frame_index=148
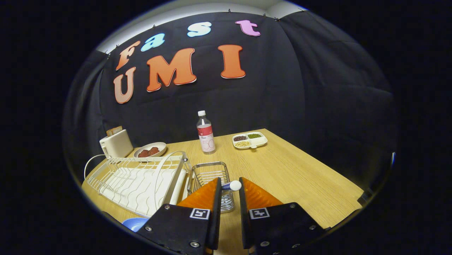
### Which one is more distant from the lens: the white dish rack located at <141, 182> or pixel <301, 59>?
pixel <301, 59>

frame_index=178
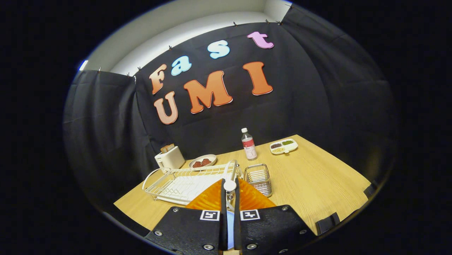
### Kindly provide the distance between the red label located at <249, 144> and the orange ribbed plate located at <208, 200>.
0.484m

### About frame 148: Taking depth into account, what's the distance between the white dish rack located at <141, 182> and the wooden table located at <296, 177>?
0.462m

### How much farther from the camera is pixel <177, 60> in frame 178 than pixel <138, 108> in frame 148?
0.219m

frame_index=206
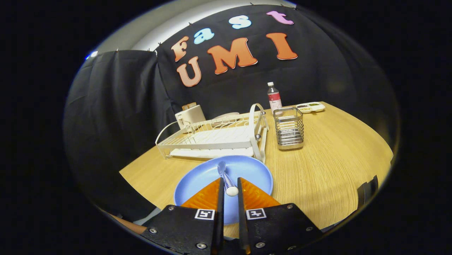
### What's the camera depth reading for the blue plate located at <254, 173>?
0.219m

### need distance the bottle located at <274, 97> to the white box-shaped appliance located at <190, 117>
0.497m

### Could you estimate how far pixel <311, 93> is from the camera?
0.612m

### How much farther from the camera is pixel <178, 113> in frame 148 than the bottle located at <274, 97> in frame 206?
0.167m

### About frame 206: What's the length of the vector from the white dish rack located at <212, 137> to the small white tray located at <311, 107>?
0.518m

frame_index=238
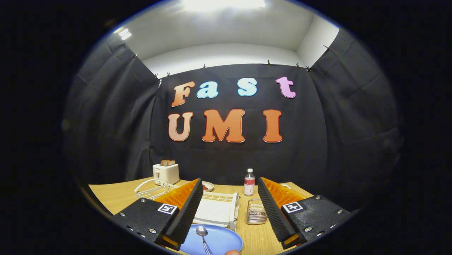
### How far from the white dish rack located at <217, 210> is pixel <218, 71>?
1.367m

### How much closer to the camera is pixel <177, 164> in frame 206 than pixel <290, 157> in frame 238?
0.447m

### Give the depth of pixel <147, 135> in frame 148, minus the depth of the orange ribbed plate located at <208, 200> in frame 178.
0.575m

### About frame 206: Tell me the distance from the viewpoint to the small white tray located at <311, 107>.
0.467m

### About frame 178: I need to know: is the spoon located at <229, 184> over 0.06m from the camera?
yes

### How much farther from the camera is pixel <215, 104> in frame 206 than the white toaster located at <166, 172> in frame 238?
0.333m

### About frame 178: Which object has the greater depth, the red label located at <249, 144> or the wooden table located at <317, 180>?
the red label

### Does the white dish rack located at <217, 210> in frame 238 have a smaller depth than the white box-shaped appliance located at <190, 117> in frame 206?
yes

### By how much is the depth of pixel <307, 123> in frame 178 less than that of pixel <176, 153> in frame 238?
0.216m

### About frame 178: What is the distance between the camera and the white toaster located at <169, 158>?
0.650m

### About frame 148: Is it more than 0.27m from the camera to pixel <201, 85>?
yes

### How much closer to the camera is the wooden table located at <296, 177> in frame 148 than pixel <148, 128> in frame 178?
0.767m

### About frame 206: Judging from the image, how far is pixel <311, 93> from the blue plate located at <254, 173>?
0.764m

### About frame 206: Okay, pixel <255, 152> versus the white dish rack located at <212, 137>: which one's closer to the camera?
pixel <255, 152>

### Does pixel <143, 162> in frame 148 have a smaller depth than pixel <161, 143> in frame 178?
yes

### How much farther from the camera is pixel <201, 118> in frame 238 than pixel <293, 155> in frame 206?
0.748m

